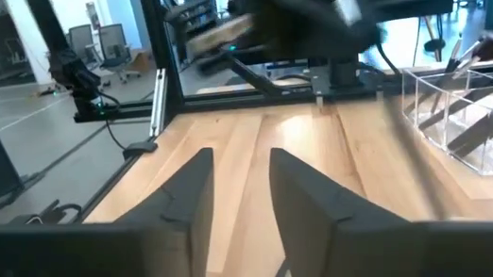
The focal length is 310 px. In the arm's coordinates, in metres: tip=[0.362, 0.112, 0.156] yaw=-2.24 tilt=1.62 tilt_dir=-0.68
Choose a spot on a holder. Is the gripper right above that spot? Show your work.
Holder: pixel (457, 117)
Going straight down, the gripper lands: below the image
Error right in the image ≈ 0.262 m
Error up in the image ≈ 0.243 m
Image right, in the arm's axes = (cos(yaw), sin(yaw)) = (cos(-2.24), sin(-2.24)) = (-0.620, -0.784)
Image up, in the arm's axes = (-sin(yaw), cos(yaw)) = (0.784, -0.620)
Move = error right × image right + error up × image up = 0.262 × (-0.620, -0.784) + 0.243 × (0.784, -0.620) = (0.028, -0.356) m
Goal = tip + move = (0.362, 0.112) + (0.028, -0.356) = (0.390, -0.244) m
Distance to move = √(0.028² + (-0.356)²) = 0.357 m
Lined up (within 0.02 m)? 0.357 ≥ 0.02, so no
